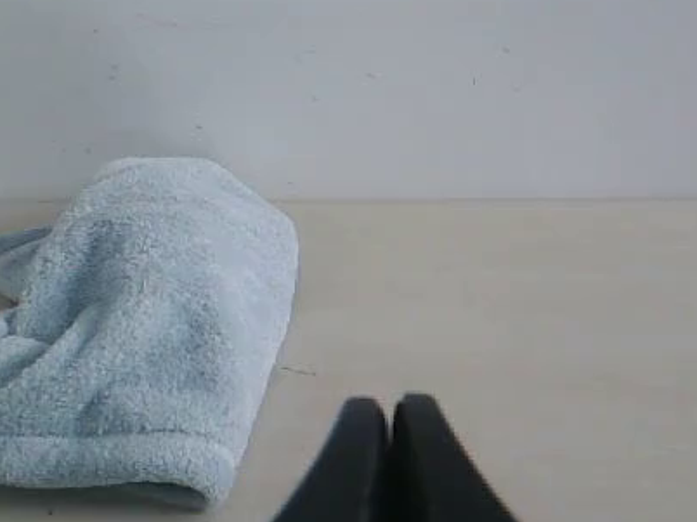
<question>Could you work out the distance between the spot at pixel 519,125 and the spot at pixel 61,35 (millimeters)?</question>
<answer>370 mm.</answer>
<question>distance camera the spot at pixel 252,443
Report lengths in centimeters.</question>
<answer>44.5 cm.</answer>
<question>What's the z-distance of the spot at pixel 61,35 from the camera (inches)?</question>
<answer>27.3 in.</answer>
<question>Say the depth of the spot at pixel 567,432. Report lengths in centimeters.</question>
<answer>42.9 cm.</answer>
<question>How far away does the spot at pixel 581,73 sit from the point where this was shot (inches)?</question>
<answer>24.8 in.</answer>
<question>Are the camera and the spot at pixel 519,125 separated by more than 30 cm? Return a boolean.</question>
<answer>True</answer>
